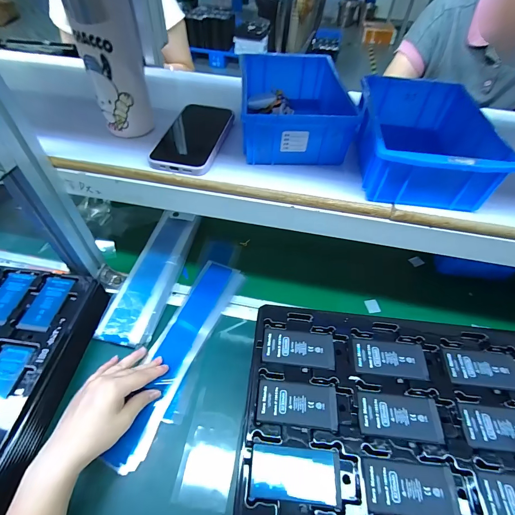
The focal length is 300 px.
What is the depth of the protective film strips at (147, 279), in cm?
52.5
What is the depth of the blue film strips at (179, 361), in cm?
46.2
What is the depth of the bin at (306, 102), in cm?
41.1
